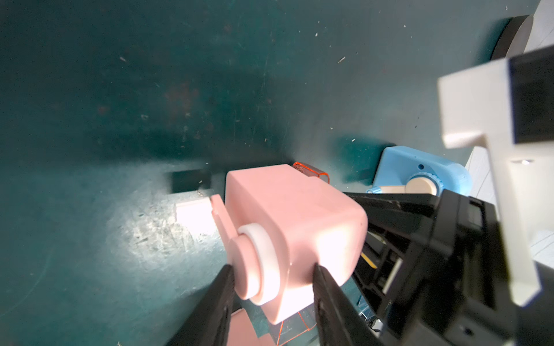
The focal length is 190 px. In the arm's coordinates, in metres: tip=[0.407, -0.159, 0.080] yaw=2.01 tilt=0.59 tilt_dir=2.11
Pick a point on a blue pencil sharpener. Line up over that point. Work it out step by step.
Blue pencil sharpener: pixel (419, 176)
Going straight down, the gripper lands at: (275, 278)
Gap right in the picture ≈ 0.192 m
Gap up in the picture ≈ -0.004 m
Picture right, in the arm's axes = (cos(yaw), sin(yaw)) = (cos(2.01), sin(2.01)) = (-0.425, 0.905)
Picture up, in the arm's axes = (-sin(yaw), cos(yaw)) = (-0.905, -0.425)
Move = gap right · picture right + gap up · picture up = 0.192 · (-0.425, 0.905) + (-0.004) · (-0.905, -0.425) = (-0.078, 0.175) m
Target = tip + move = (0.407, -0.159) + (-0.078, 0.175) = (0.329, 0.016) m
Length of the move = √((-0.078)² + 0.175²) = 0.192 m
Lined up before moving (within 0.02 m)? 0.192 ≥ 0.02, so no
